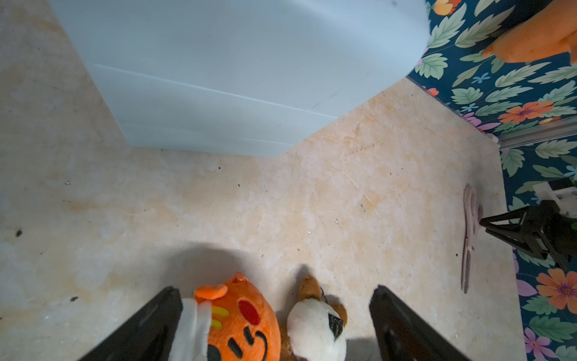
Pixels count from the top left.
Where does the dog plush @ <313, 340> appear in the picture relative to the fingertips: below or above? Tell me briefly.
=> The dog plush @ <313, 340> appears below the fingertips in the picture.
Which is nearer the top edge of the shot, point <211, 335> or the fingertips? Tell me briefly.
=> The fingertips are closer to the top edge than point <211, 335>.
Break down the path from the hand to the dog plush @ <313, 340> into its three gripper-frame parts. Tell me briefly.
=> Roughly 0.031 m to the right, 0.115 m down and 0.040 m forward.
